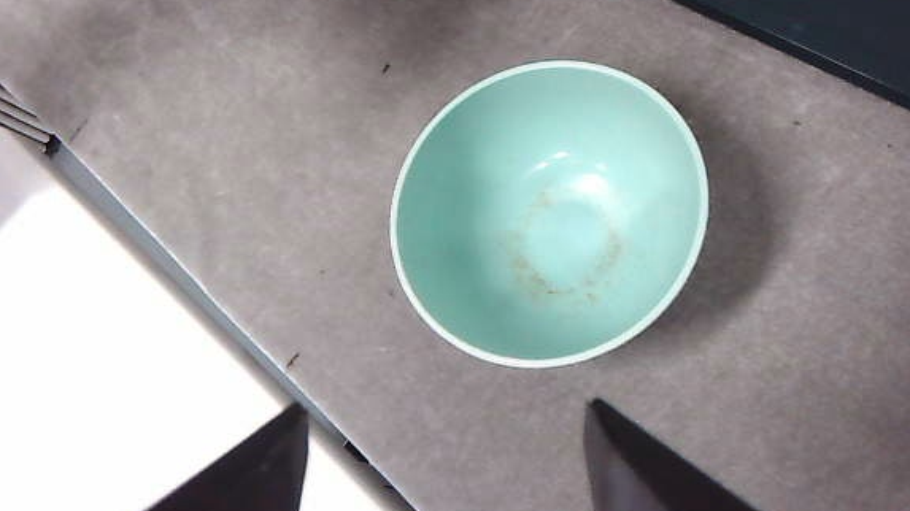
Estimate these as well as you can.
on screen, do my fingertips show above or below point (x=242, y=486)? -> The fingertips appear above point (x=242, y=486) in the frame.
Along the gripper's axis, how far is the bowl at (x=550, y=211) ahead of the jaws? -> Roughly 20.4 cm ahead of the tips.
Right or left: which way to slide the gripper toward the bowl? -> Going by the photo, right.
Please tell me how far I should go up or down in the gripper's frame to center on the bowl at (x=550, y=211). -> Move 2.7 cm down.
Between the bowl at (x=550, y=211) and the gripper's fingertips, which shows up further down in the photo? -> In the photo, the gripper's fingertips appear further down.
